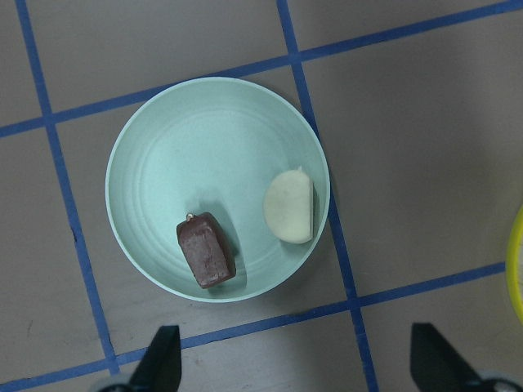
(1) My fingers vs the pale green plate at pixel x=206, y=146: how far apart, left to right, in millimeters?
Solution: left 67mm
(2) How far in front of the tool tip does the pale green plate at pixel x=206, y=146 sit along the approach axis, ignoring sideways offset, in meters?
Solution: approx. 0.207m
